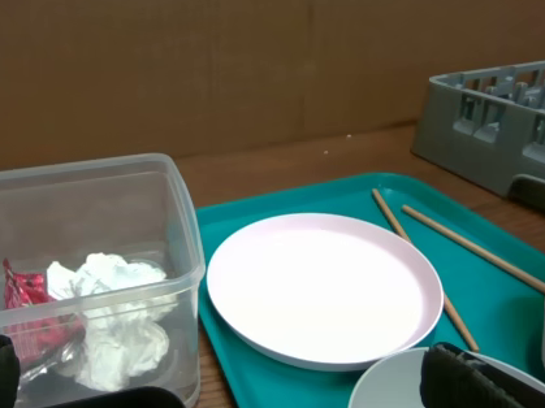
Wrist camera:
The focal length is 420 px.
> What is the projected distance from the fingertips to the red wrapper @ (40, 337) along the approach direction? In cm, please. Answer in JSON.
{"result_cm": 9.9}
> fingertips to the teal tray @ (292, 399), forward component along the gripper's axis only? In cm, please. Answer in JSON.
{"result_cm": 12.0}
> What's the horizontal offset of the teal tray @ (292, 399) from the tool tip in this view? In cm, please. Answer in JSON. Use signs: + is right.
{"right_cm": 4.6}
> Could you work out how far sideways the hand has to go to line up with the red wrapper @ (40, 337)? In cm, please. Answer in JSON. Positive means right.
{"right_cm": -9.5}
